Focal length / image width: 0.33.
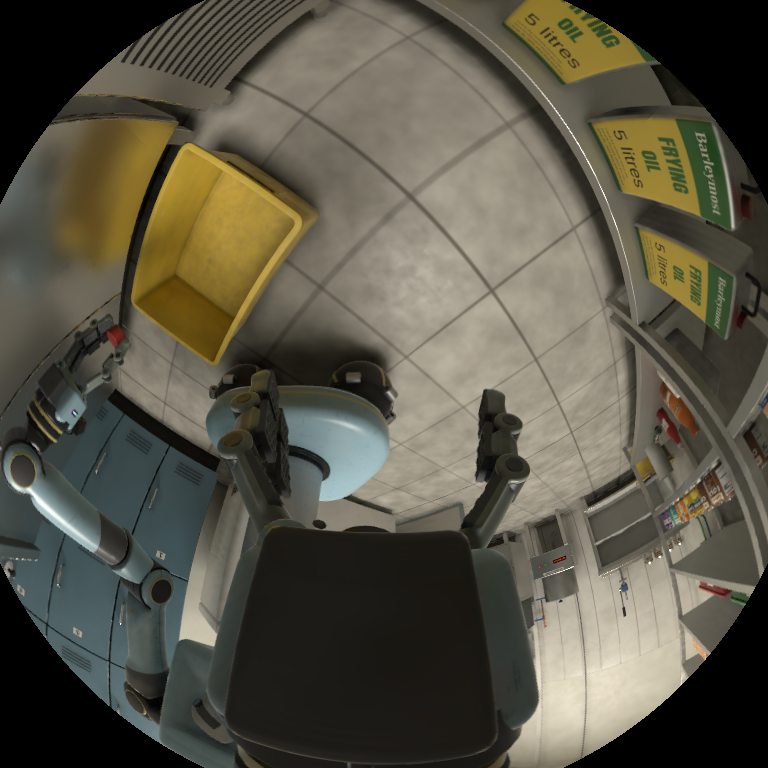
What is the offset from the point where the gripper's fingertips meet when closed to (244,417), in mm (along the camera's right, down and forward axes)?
(-57, 4, -48)

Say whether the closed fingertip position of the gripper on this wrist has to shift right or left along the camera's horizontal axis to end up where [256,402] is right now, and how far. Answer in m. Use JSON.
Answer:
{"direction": "left", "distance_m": 0.056}

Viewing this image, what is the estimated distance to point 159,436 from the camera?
925 mm

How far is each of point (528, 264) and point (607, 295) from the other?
33.2 cm

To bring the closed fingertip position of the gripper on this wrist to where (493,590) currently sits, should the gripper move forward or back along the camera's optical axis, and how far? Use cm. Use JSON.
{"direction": "back", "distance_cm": 10.8}

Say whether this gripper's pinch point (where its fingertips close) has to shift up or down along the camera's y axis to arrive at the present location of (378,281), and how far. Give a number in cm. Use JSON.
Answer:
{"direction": "up", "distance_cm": 25.3}

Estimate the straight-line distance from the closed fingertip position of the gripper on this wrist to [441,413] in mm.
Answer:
765

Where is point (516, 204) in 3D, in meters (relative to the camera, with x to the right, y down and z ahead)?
(0.300, -0.407, 0.424)

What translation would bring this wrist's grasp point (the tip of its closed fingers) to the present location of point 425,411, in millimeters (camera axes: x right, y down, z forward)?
(145, 84, 724)

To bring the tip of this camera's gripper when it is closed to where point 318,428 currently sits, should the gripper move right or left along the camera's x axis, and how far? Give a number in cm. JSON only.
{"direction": "left", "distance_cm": 13.6}

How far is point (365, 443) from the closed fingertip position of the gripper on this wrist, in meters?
0.429

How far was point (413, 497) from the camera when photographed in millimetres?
1366

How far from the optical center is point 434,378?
770 millimetres

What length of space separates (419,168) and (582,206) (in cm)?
42.5

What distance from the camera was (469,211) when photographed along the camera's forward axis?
45.0cm

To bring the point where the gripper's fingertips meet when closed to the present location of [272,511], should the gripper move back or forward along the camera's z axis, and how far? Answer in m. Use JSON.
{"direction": "back", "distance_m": 0.083}

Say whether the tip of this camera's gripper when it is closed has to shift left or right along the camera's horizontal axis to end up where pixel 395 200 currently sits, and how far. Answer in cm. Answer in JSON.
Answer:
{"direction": "right", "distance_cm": 2.6}

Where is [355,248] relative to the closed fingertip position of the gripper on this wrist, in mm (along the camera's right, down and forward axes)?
(-62, -315, 370)

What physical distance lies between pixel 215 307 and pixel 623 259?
102.9 cm

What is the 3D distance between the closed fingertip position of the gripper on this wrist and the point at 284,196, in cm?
45.1
